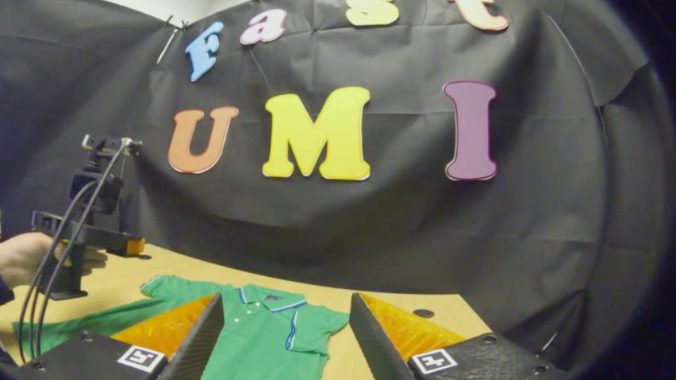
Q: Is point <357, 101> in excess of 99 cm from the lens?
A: no
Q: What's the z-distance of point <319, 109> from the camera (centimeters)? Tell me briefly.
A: The camera sees point <319, 109> at a depth of 77.5 cm.
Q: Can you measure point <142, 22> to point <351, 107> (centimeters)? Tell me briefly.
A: In the real scene, point <142, 22> and point <351, 107> are separated by 137.8 cm, point to point.
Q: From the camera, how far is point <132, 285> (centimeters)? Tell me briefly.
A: The depth of point <132, 285> is 46.8 cm.
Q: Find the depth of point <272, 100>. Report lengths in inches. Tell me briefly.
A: The distance from the camera to point <272, 100> is 32.4 in.
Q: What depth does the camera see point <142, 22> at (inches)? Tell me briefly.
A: The distance between the lens and point <142, 22> is 32.7 in.
